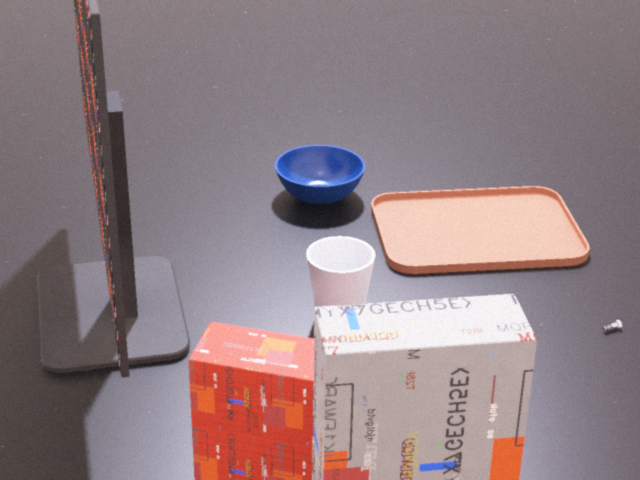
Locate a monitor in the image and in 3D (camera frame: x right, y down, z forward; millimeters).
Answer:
[84,285], at (-292, 56, 1530)

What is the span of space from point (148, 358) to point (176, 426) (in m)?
0.12

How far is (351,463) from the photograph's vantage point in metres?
0.93

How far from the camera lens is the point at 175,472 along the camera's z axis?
1253 mm

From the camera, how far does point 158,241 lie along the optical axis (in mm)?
1643

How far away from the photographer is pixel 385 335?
0.89 m

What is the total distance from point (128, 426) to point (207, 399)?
0.875 ft

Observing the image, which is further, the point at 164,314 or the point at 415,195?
the point at 415,195

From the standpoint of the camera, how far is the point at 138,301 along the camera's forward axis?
4.926 feet

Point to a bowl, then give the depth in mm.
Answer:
[319, 172], 1790 mm

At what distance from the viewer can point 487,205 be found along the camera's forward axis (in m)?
1.73

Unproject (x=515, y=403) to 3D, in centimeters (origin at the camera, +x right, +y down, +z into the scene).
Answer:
(14.6, 12.2, 92.0)

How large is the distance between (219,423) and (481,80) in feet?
3.86

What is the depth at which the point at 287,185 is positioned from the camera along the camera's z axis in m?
1.71

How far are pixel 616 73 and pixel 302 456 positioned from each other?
1288 mm

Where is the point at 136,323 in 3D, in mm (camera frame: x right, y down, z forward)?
(-218, 99, 1461)

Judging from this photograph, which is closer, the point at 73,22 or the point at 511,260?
the point at 511,260

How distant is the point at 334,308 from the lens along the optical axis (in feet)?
3.03
